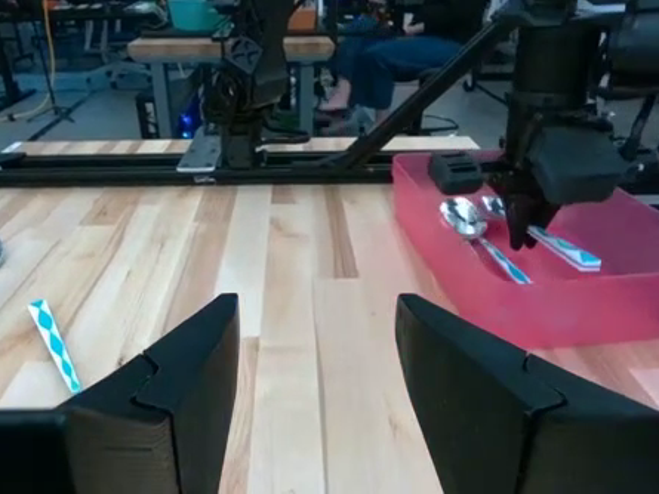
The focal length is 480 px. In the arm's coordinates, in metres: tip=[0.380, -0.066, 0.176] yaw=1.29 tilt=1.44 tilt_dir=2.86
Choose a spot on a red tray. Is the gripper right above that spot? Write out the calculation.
Red tray: at (640, 281)
Going straight down, the gripper lands: below the picture
Error right in the picture ~ 0.245 m
Error up in the picture ~ 0.190 m
Picture right, in the arm's axes = (cos(yaw), sin(yaw)) = (cos(1.29), sin(1.29)) = (0.277, 0.961)
Picture up, in the arm's axes = (-sin(yaw), cos(yaw)) = (-0.961, 0.277)
Move = error right * picture right + error up * picture up = 0.245 * (0.277, 0.961) + 0.190 * (-0.961, 0.277) = (-0.115, 0.288) m
Goal = tip + move = (0.380, -0.066) + (-0.115, 0.288) = (0.265, 0.222) m
Length of the move = sqrt((-0.115)**2 + 0.288**2) = 0.310 m
Lined up (within 0.02 m)? 0.310 >= 0.02, so no
